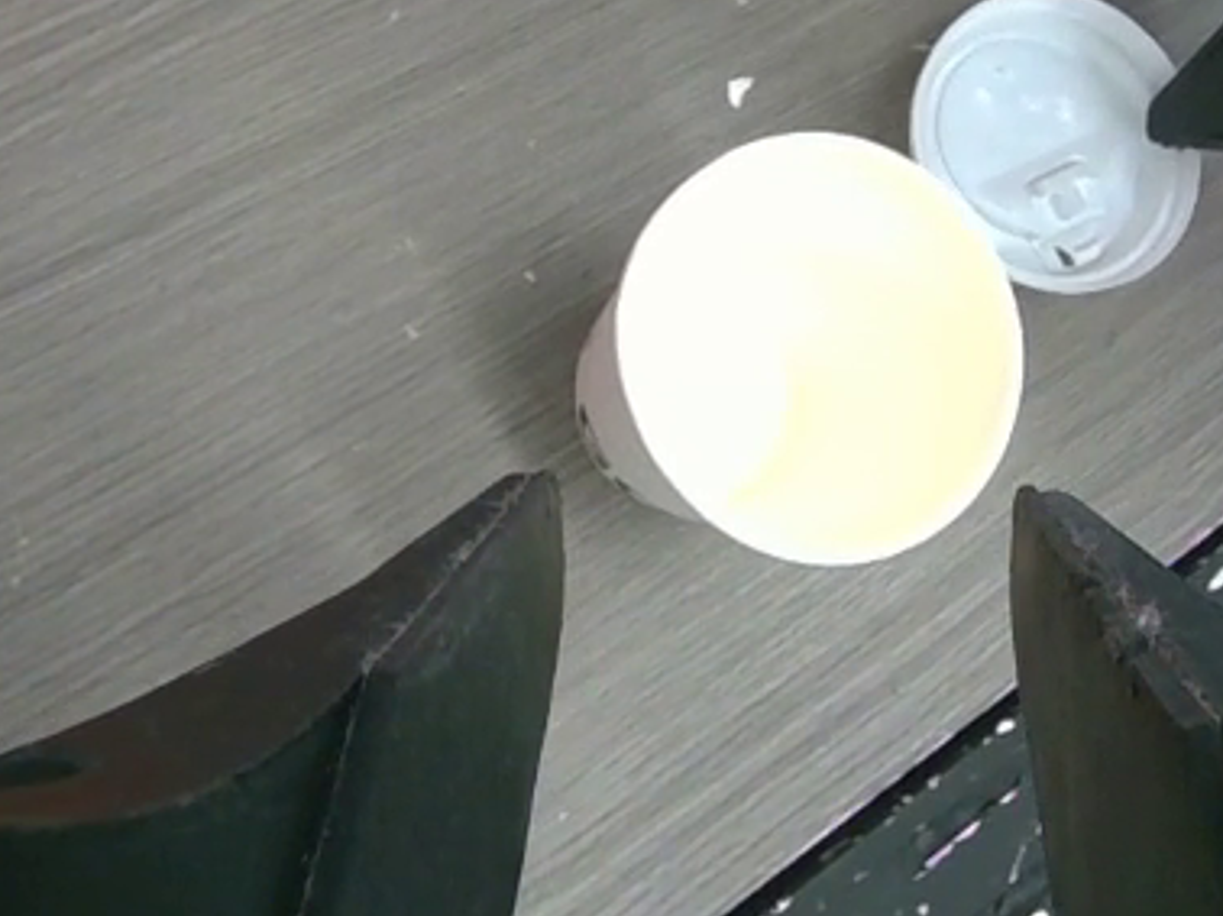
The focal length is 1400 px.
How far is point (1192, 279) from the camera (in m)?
0.455
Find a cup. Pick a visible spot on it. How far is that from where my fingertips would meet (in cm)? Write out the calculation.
Where the fingertips would meet: pixel (782, 510), depth ~ 14.9 cm
Cup: pixel (800, 367), depth ~ 32.8 cm
Forward = object depth - fingertip depth = 32.8 - 14.9 = 17.9 cm
Right of the fingertips ~ 0.1 cm
Down from the fingertips ~ -1.2 cm
Straight-line distance = sqrt(forward**2 + right**2 + down**2) = sqrt(17.9**2 + 0.1**2 + (-1.2)**2) = 17.9 cm
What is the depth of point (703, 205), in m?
0.286
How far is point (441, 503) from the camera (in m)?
0.361
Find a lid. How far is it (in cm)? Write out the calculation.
Position in the image: (1049, 72)
Edge pixels: (969, 16), (1163, 258)
Apparent size = sqrt((1163 - 969)**2 + (258 - 16)**2) = 310 px
Physical size ~ 9.4 cm
Depth = focal length * physical size / apparent size = 1400 * 9.4 / 310 = 42.5 cm
